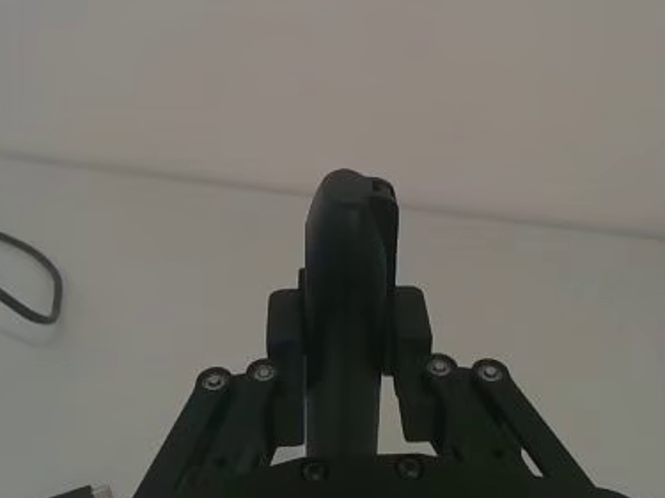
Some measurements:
(1) Can you tell if the spot at pixel 518,31 is more than 30 cm away from the camera?
Solution: Yes
(2) dist the spot at pixel 38,319 to the spot at pixel 518,31 (centimetres)?
Solution: 35.8 cm
(3) Work out how far the spot at pixel 472,87 is from the camera's viewpoint. Measure in centimetres.
Solution: 50.1 cm
(4) Which is the far one, the spot at pixel 38,319 or the spot at pixel 527,22?
Solution: The spot at pixel 527,22
(5) Report the depth value at the spot at pixel 286,107. Measure in centimetres.
Solution: 54.9 cm
(6) depth of the spot at pixel 25,376
Measure in centimetres.
Solution: 35.8 cm
